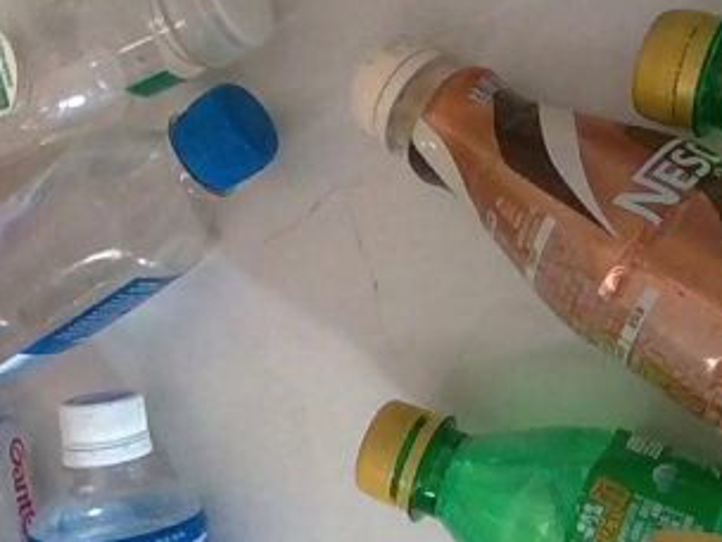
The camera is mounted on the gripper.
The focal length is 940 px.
Judging from the image, how far is the brown bottle at pixel column 682, row 265 from the point at column 295, row 248 (m)? Not visible? Then just say "unknown".
0.144 metres.
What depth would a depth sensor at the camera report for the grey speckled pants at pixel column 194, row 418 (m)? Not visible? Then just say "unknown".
unknown
